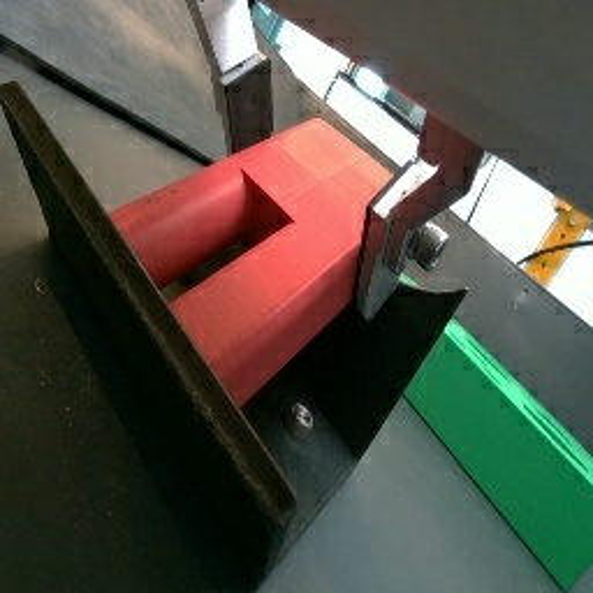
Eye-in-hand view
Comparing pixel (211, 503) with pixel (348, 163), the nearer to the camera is pixel (211, 503).
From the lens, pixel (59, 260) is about 0.13 meters away.
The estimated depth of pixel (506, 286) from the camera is 0.51 meters.
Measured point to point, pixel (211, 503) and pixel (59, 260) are 0.09 meters apart.
